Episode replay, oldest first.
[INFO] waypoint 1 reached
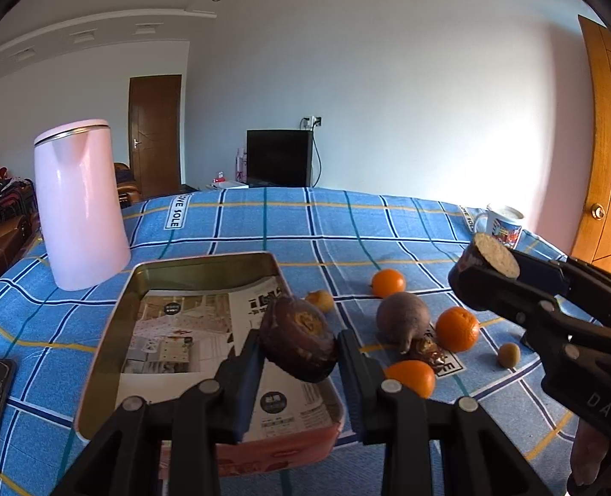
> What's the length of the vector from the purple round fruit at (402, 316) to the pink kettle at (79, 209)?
14.8 inches
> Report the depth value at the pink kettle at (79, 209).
9.1 inches
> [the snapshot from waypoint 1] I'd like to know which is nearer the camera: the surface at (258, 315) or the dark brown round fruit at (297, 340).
The dark brown round fruit at (297, 340)
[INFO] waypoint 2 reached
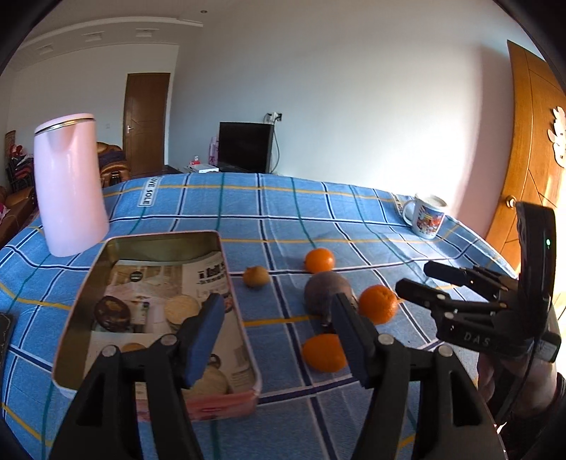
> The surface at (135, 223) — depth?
13.2 inches
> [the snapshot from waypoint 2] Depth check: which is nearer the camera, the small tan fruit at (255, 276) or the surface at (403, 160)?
The small tan fruit at (255, 276)
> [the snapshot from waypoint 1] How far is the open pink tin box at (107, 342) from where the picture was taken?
5.5 inches
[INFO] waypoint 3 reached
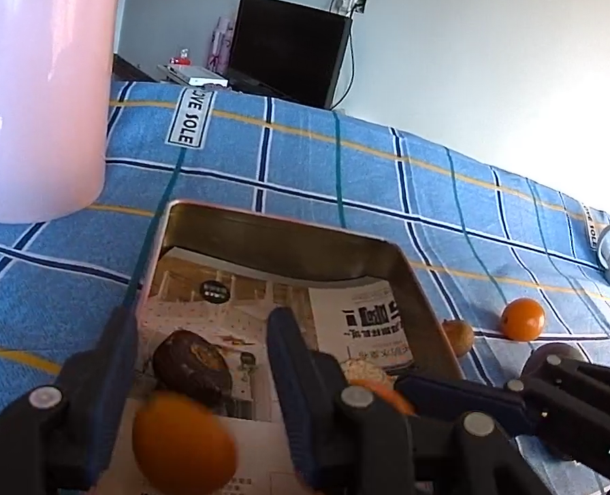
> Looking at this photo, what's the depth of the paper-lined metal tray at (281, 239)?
10.2 inches
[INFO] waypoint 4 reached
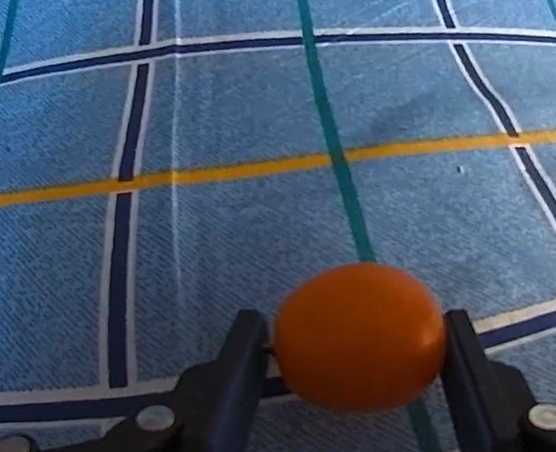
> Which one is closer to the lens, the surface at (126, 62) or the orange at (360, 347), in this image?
The orange at (360, 347)
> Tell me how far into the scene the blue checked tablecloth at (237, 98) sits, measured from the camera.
7.9 inches
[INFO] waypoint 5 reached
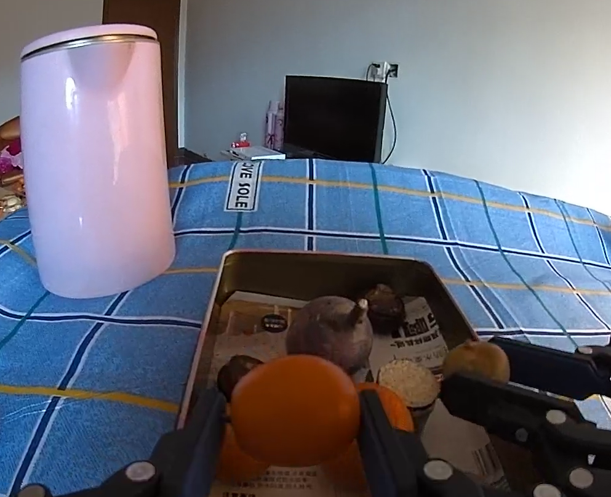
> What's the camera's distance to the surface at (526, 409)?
3.9 inches
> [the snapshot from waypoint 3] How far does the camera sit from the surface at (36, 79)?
7.7 inches
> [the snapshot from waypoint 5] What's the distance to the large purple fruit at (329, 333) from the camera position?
7.6 inches
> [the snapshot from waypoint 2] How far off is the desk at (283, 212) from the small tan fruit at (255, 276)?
8.4 inches
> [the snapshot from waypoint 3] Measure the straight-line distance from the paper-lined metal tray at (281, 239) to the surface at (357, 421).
7.4 inches
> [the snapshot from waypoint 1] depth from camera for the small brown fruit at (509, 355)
7.1 inches
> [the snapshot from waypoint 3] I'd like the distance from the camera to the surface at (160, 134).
14.6 inches
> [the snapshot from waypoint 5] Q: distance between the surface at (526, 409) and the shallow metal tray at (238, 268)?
8.3 inches
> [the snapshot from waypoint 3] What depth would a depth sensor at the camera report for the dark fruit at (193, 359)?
6.4 inches
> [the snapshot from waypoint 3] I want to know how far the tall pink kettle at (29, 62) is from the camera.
7.4 inches
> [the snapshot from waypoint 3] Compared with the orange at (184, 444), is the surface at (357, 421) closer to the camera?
Yes
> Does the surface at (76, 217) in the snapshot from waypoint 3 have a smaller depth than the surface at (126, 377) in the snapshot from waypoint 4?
No
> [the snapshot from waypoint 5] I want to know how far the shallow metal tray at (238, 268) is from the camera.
10.5 inches
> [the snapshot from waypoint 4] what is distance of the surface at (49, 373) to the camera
5.0 inches
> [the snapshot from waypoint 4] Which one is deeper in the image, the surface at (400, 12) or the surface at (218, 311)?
The surface at (400, 12)
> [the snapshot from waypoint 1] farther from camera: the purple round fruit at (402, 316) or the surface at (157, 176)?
The surface at (157, 176)
